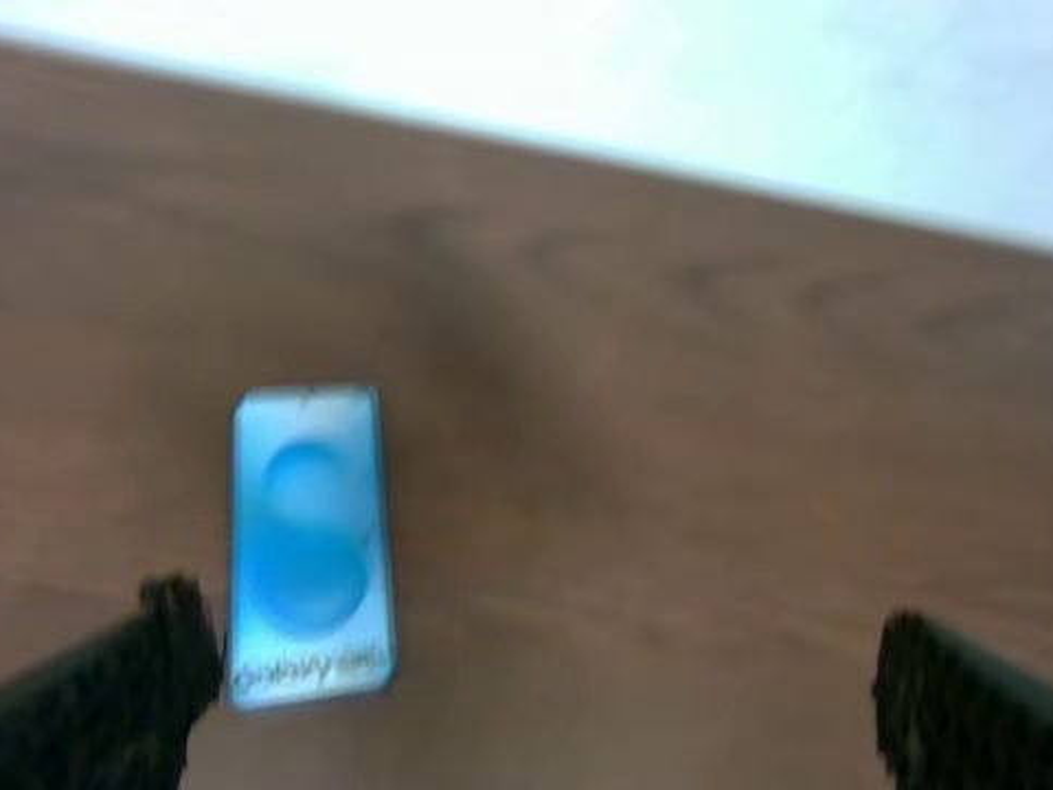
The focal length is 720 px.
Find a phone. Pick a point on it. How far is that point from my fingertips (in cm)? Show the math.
Where the fingertips would meet: at (539, 648), depth ≈ 9.5 cm
Phone: at (310, 547), depth ≈ 35.4 cm
Ahead = object depth − fingertip depth = 35.4 − 9.5 = 25.9 cm
Right of the fingertips ≈ -11.7 cm
Down from the fingertips ≈ 4.1 cm
Total distance = √(ahead² + right² + down²) = √(25.9² + (-11.7)² + 4.1²) = 28.7 cm
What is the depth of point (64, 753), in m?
0.07
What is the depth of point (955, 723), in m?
0.08
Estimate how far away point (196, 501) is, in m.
0.36
